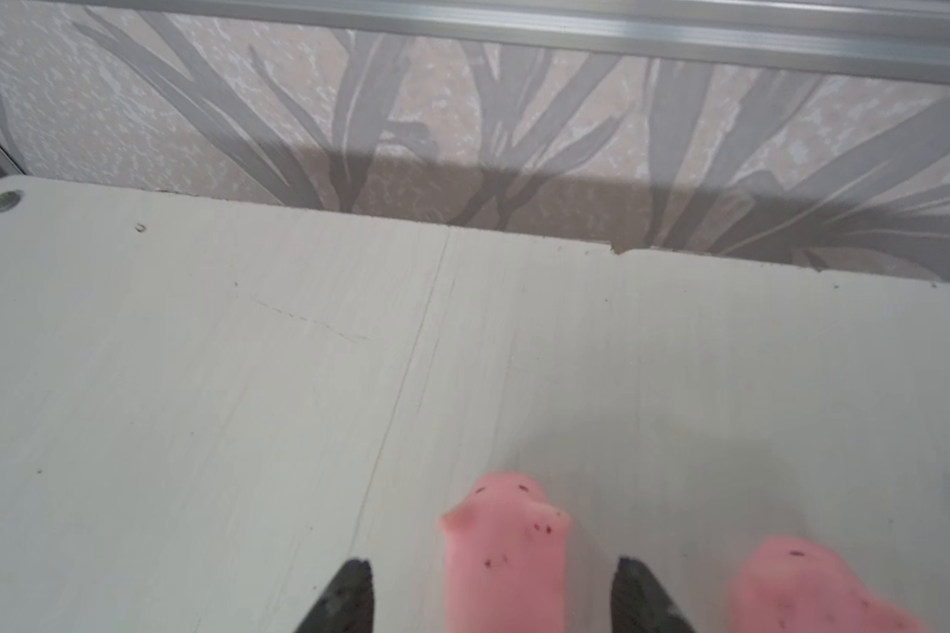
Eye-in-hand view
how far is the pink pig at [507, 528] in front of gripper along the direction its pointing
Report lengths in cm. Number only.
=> 2.6
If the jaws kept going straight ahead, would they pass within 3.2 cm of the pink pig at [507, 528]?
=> Yes
